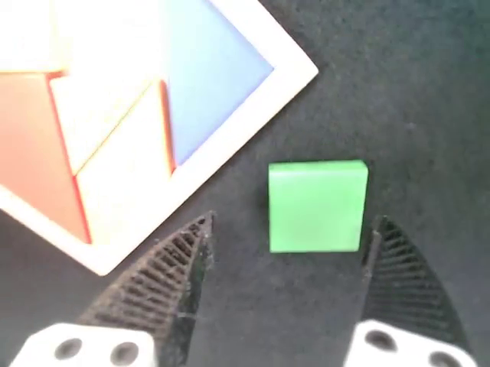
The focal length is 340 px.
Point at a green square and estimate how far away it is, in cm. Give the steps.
Pixel: (316, 205)
Edge pixels: (269, 207), (364, 205)
Size in the image = √((364 - 269)² + (207 - 205)²) = 95 px
Real size ≈ 3.4 cm
Depth = focal length · real size / size in the image = 340 · 3.4 / 95 = 12.2 cm
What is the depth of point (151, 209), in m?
0.14
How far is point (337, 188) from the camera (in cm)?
12.3
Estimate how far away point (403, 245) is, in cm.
10.4
